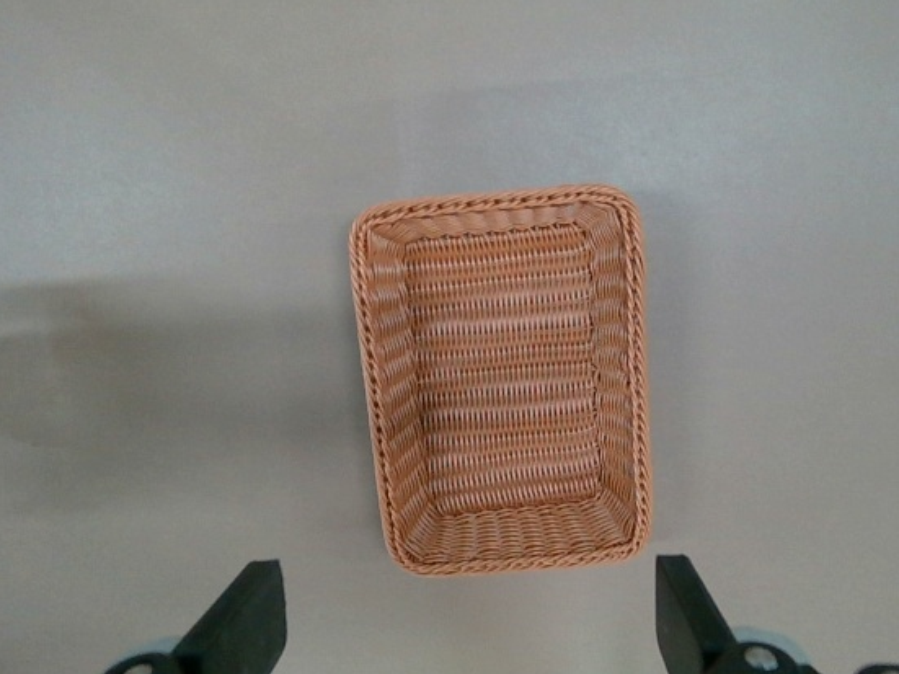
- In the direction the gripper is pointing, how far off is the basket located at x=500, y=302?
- 43.7 centimetres
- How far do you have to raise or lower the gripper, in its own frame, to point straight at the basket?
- up by 4.3 centimetres
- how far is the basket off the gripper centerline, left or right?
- right by 0.3 centimetres
